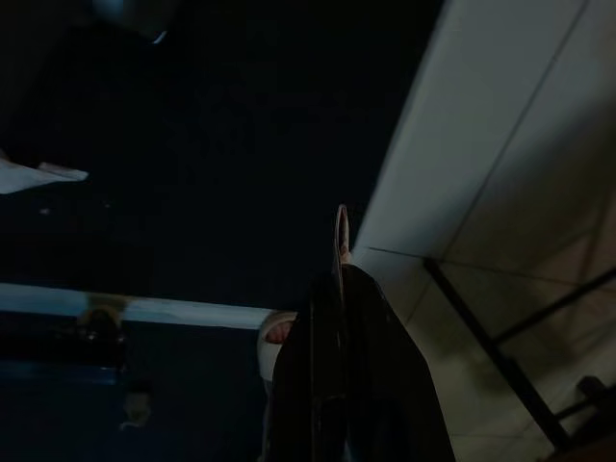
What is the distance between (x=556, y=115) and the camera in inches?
36.18

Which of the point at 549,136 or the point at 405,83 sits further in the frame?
the point at 549,136

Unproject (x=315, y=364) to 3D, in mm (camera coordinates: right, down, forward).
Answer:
(1, 26, 75)

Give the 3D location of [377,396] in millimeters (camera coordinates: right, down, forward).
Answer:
(12, 29, 66)

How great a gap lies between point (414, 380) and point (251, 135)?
0.434m

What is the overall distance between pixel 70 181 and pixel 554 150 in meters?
1.041

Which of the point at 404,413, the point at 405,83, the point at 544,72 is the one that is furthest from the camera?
the point at 544,72

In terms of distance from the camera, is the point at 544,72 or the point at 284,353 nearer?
the point at 284,353

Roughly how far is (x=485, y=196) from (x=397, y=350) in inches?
41.04

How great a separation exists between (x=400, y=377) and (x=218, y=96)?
42.5 centimetres

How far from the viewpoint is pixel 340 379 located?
73 millimetres

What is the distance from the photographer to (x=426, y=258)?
1062 mm

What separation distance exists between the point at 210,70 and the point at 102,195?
201mm

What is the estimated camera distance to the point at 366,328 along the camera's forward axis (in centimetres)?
7.8

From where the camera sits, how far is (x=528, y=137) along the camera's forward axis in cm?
93.6

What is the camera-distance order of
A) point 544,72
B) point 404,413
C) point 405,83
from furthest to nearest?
point 544,72, point 405,83, point 404,413

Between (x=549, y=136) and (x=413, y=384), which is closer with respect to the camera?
(x=413, y=384)

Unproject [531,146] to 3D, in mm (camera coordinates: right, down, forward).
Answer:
(549, -196, 953)

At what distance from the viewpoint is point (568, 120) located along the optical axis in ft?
3.054

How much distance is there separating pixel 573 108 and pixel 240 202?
85.5 centimetres

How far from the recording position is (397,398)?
6.6 cm

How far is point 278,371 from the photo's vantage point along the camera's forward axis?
77 mm

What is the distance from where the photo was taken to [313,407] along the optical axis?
6.8 centimetres
